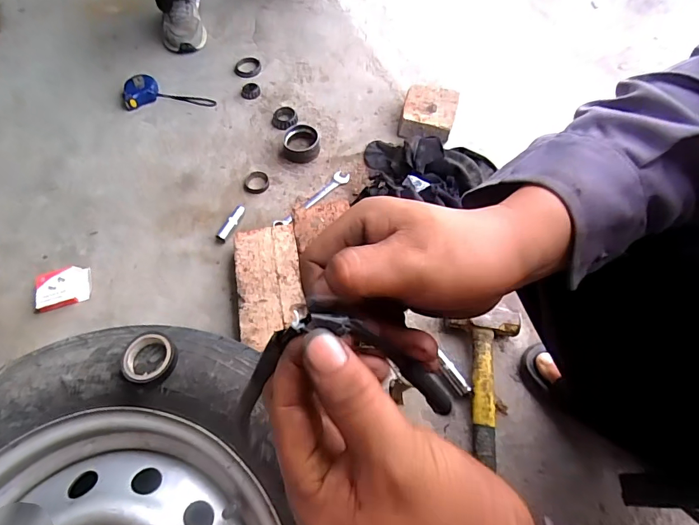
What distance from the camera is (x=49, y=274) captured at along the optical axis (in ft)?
2.29

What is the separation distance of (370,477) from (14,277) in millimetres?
841

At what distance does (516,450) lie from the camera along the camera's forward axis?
63.6cm

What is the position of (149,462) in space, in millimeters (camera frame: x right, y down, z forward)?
(-230, 226, 463)

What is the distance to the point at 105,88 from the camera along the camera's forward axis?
37.13 inches

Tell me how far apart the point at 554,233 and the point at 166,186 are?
2.581ft

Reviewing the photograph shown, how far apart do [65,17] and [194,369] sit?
124.8 centimetres

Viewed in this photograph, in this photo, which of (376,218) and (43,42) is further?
(43,42)

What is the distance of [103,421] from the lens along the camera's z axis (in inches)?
17.68

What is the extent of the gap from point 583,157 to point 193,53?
1.03 metres

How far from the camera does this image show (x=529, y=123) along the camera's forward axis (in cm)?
173.2

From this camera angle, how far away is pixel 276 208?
31.78 inches

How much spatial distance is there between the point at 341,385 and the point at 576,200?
167 millimetres

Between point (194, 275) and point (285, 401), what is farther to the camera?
point (194, 275)

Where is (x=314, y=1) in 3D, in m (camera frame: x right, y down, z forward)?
(-0.104, -0.737, 1.120)

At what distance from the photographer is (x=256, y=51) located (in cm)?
102.9

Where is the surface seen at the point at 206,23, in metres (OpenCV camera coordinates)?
(-0.417, -0.691, 1.117)

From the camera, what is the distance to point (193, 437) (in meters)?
0.45

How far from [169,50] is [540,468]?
1.16 metres

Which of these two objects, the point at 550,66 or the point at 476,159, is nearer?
the point at 476,159

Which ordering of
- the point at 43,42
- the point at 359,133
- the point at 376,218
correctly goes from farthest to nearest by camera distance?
the point at 43,42
the point at 359,133
the point at 376,218

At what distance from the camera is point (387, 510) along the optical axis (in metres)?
0.16

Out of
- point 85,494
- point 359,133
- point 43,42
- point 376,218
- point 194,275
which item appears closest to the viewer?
point 376,218
